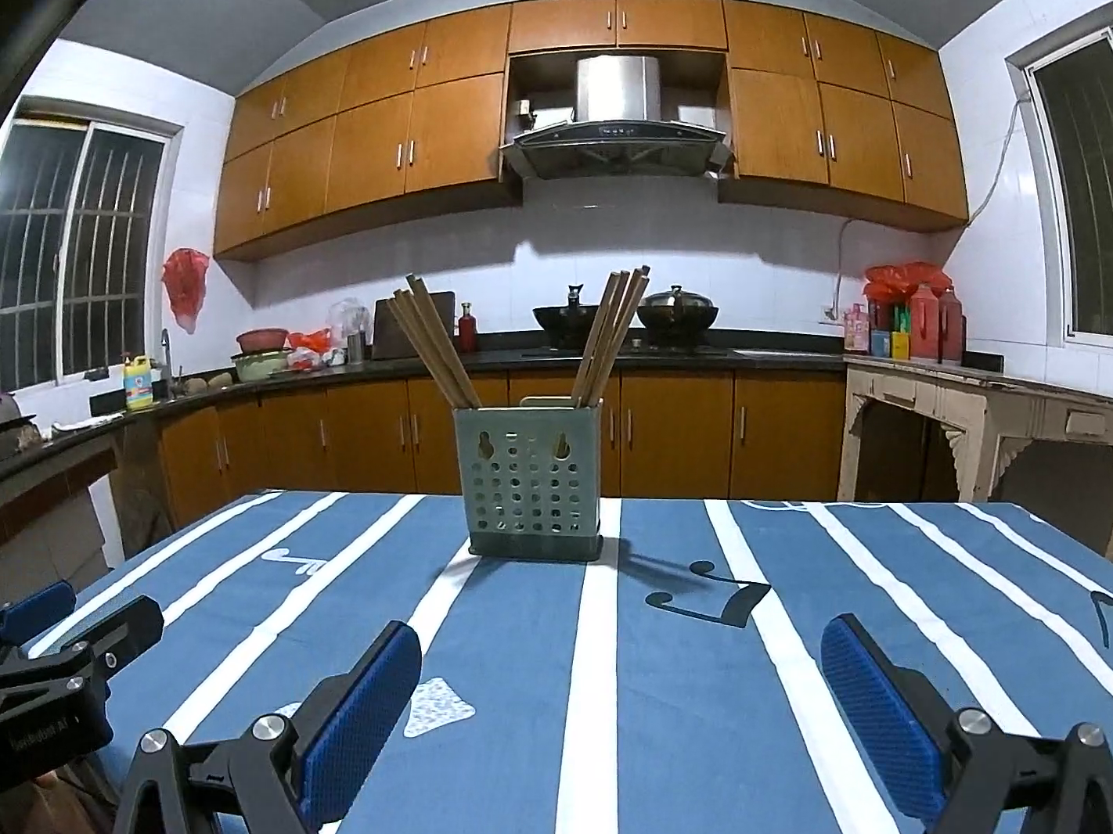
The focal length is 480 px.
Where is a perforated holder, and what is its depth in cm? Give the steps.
Location: (529, 460)
Edge pixels: (461, 479), (600, 478)
Apparent size = √((600 − 461)² + (479 − 478)²) = 139 px
Real size ≈ 13.1 cm
Depth = focal length × real size / apparent size = 480 × 13.1 / 139 = 45.2 cm
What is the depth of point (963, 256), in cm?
164.2
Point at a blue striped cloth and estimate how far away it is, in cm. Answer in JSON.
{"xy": [624, 785], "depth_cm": 20.5}
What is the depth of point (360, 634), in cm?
31.3
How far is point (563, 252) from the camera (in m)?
1.99
